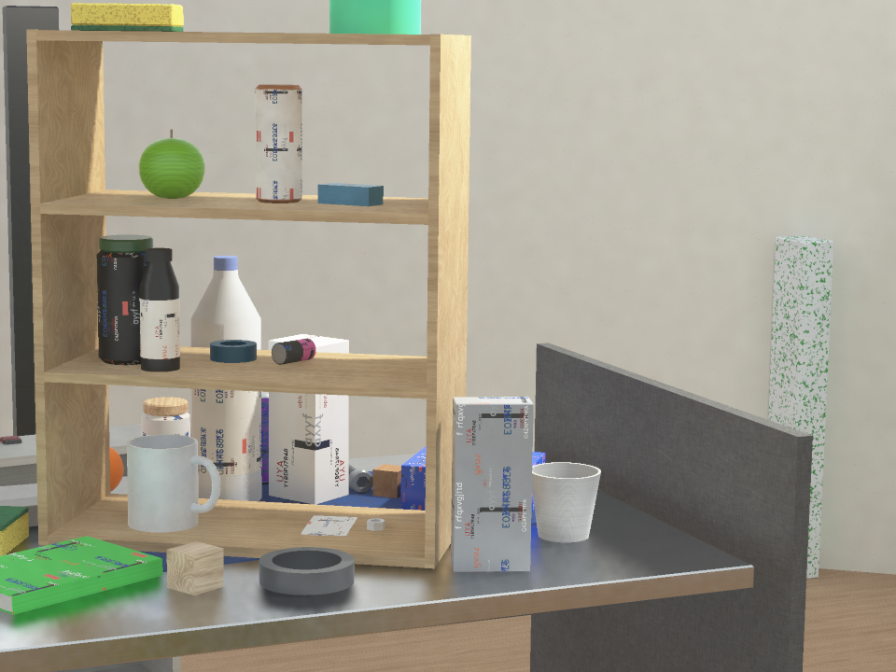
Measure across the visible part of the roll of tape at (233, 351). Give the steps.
True size: about 5.4 cm
Edge pixels: (210, 351), (256, 351)
Size in the image = 256 - 210 = 46 px
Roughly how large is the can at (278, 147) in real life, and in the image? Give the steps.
True size: about 13.4 cm
Edge pixels: (278, 84), (278, 203)
Size in the image = 203 - 84 = 119 px
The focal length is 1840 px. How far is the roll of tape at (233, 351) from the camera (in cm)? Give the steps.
Distance = focal length * true size / size in the image = 1840 * 5.4 / 46 = 216.0 cm
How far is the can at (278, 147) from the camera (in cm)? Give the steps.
Distance = focal length * true size / size in the image = 1840 * 13.4 / 119 = 207.2 cm
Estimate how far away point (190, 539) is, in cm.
211.7
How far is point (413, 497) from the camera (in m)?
2.291
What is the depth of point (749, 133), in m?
5.164
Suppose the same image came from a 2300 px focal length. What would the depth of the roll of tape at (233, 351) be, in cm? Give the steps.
Distance = focal length * true size / size in the image = 2300 * 5.4 / 46 = 270.0 cm
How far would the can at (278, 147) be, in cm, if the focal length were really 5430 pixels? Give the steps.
Distance = focal length * true size / size in the image = 5430 * 13.4 / 119 = 611.4 cm
